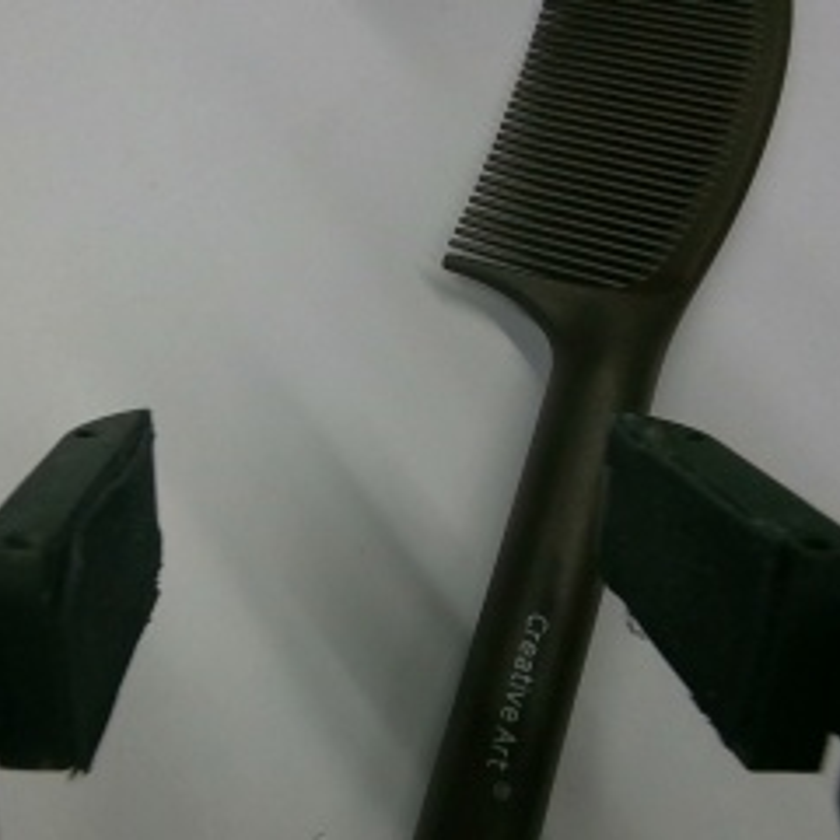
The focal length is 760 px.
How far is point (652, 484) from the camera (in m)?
0.085
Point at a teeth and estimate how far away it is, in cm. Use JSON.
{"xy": [624, 117], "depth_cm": 15.6}
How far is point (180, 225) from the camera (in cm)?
16.3
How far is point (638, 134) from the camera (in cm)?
15.4
